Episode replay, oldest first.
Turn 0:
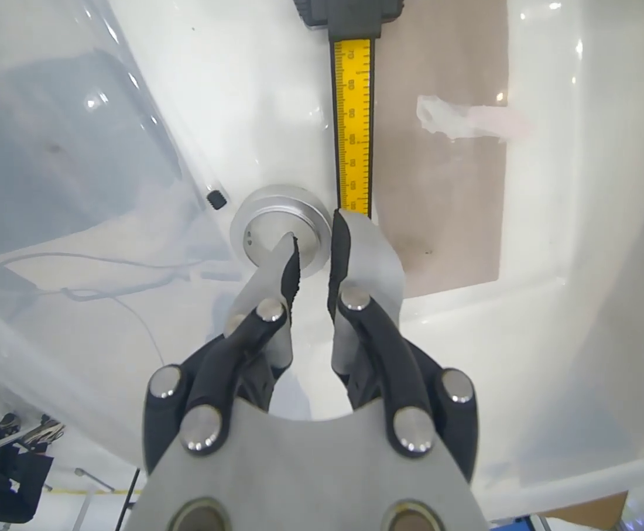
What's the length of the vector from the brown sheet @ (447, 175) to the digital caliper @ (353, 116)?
~5.5cm.
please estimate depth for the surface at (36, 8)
~8.1cm.
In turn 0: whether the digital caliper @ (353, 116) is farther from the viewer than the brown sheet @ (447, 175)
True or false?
False.
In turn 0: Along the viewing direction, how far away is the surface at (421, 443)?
~5.8cm.
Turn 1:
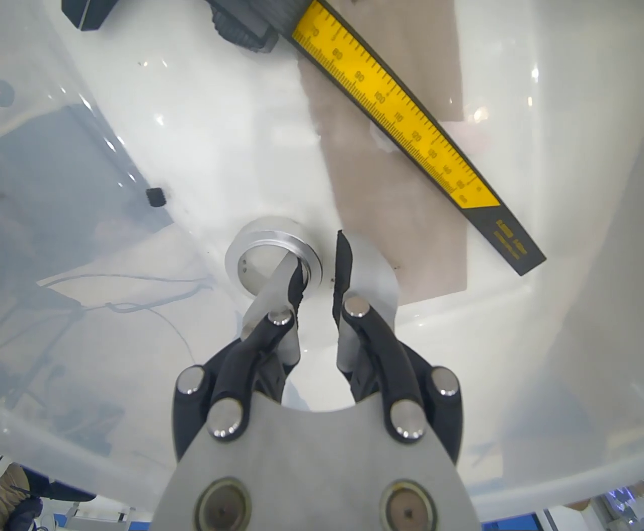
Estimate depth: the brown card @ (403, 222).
~11.9cm.
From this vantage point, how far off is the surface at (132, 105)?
~9.0cm.
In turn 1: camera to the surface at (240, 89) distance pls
~8.8cm.
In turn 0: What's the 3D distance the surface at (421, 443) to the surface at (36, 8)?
~18.4cm.
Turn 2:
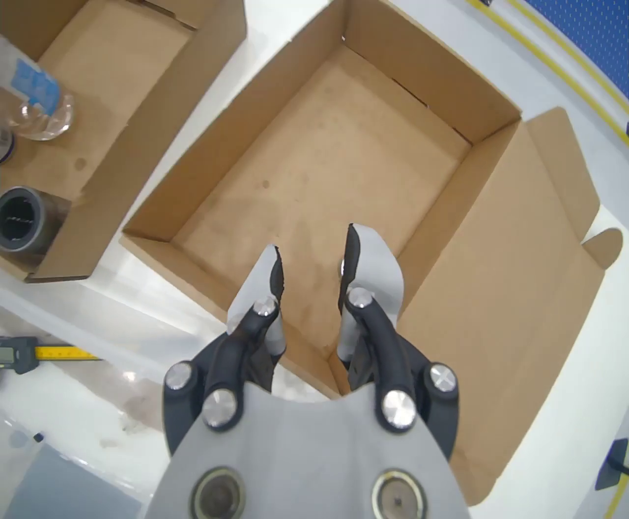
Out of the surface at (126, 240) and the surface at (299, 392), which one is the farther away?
The surface at (299, 392).
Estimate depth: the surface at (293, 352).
~19.3cm.
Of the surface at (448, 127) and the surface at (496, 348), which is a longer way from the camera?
The surface at (448, 127).
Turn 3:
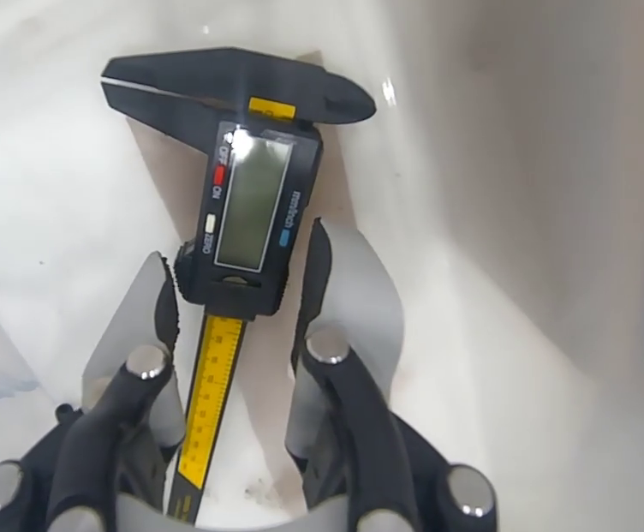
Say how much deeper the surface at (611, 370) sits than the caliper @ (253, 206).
~8.2cm.
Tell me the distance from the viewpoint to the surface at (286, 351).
~15.9cm.
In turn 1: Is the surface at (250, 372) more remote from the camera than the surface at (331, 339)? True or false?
False.
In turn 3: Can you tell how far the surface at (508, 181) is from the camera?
~14.0cm.
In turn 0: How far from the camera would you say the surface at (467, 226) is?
~14.2cm.
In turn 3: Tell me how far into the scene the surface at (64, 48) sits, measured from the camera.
~9.9cm.
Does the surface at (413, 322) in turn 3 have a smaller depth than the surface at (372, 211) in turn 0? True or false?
False.
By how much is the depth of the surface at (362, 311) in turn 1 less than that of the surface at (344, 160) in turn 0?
2.6cm.
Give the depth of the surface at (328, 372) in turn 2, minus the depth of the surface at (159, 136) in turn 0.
9.2cm.
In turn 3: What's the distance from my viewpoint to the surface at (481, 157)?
~13.5cm.
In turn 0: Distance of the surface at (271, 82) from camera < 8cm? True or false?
False.
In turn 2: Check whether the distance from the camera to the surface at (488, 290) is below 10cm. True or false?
False.
